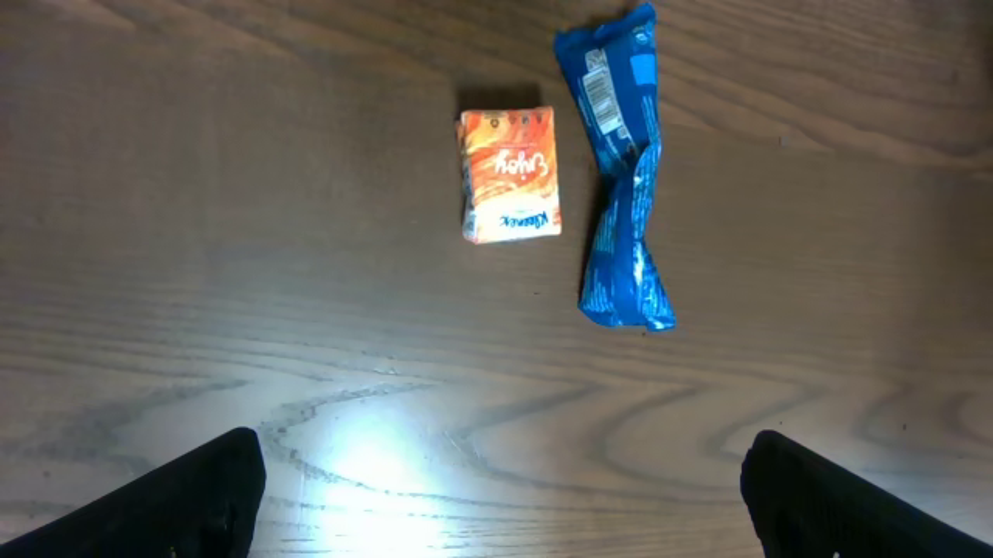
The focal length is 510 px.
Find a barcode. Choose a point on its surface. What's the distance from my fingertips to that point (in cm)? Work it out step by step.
Where the fingertips would meet: pixel (495, 458), depth ≈ 9.5 cm
Barcode: pixel (598, 86), depth ≈ 29.2 cm
Ahead = object depth − fingertip depth = 29.2 − 9.5 = 19.7 cm
Right of the fingertips ≈ 5.8 cm
Down from the fingertips ≈ -14.7 cm
Distance = √(ahead² + right² + down²) = √(19.7² + 5.8² + (-14.7)²) = 25.3 cm
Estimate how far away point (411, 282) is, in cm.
30.3
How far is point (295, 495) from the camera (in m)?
0.300
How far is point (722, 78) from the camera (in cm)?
34.0
